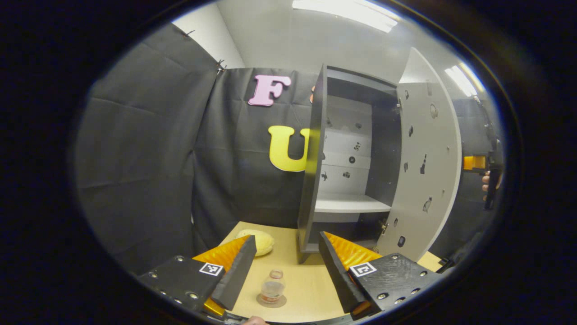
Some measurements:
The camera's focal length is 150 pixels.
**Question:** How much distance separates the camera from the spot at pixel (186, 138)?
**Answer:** Around 764 millimetres.

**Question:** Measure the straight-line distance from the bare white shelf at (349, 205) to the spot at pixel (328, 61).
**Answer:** Roughly 2605 millimetres in a straight line.

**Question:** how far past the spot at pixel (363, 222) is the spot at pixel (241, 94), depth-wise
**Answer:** Roughly 215 millimetres farther from the camera.

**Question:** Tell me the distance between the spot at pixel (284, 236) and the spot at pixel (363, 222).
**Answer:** Best guess: 495 millimetres.

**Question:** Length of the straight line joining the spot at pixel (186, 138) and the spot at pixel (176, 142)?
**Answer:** The distance is about 97 millimetres.

